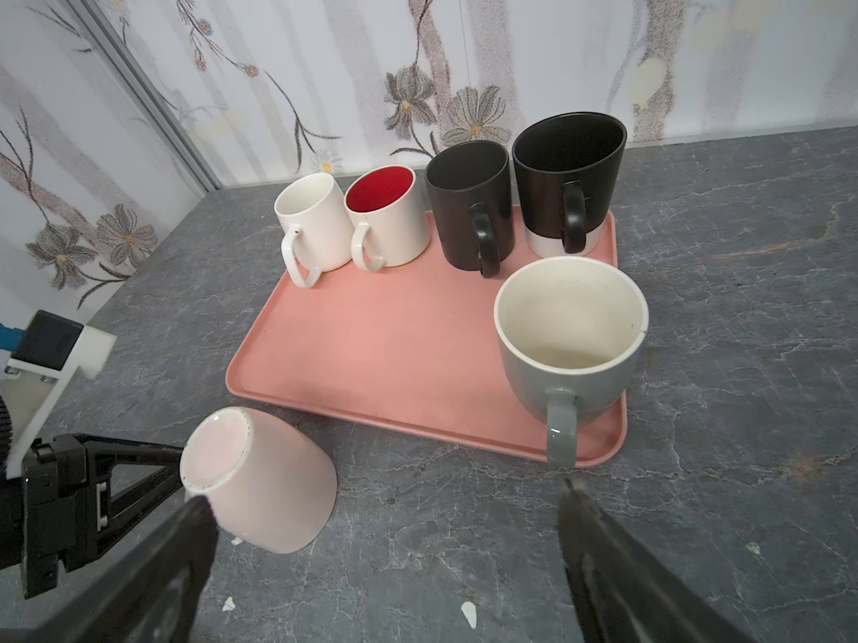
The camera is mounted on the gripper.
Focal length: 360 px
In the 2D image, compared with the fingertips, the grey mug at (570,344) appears higher.
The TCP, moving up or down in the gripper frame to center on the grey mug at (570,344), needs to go 2.1 in down.
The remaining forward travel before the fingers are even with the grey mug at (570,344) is 6.4 in.
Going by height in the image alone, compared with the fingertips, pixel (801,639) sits lower.
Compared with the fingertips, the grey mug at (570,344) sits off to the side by 5.4 in to the right.
